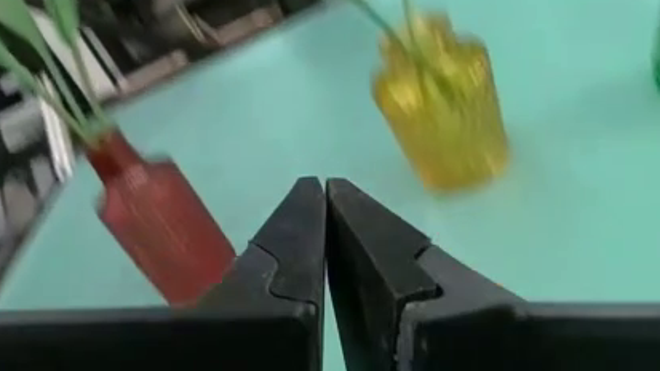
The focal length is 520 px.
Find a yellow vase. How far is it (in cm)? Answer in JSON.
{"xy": [445, 123], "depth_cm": 29.7}
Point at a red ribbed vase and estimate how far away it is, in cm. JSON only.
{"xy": [157, 219], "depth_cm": 31.9}
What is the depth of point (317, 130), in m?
0.467
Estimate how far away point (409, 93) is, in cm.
29.6
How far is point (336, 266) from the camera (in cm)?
8.8
